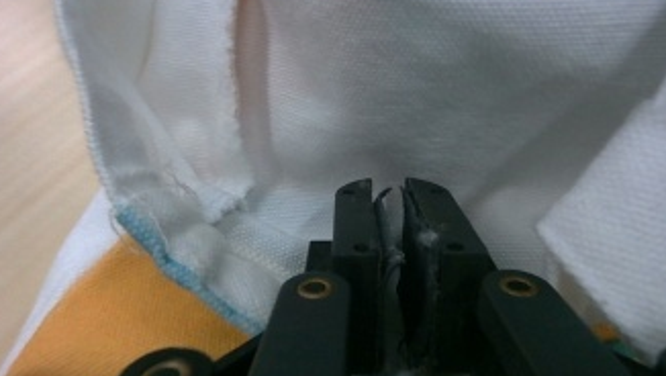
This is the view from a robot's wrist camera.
(1) Camera-to-spot at pixel (372,209) range?
a) 4.6 centimetres
b) 9.5 centimetres
Solution: b
(2) Determine whether the spot at pixel (358,166) is positioned at a distance of less than 20 centimetres from the camera.
a) Yes
b) No
Solution: a
(3) What distance separates the spot at pixel (293,168) from the camera?
a) 13.0 centimetres
b) 8.5 centimetres
Solution: a
(4) Tell me how far it is between the spot at pixel (450,121) and the spot at pixel (346,107).
a) 4.3 centimetres
b) 2.5 centimetres
c) 1.5 centimetres
Solution: b
(5) If I'm looking through this camera, how far away is the spot at pixel (450,121)?
a) 10.1 centimetres
b) 6.6 centimetres
c) 15.3 centimetres
d) 4.4 centimetres
Solution: a
(6) Camera distance of the spot at pixel (346,107)?
a) 19.3 centimetres
b) 10.8 centimetres
c) 34.2 centimetres
Solution: b
(7) Estimate depth: the spot at pixel (293,252).
a) 55.5 centimetres
b) 121.9 centimetres
c) 25.3 centimetres
d) 11.5 centimetres
Solution: d
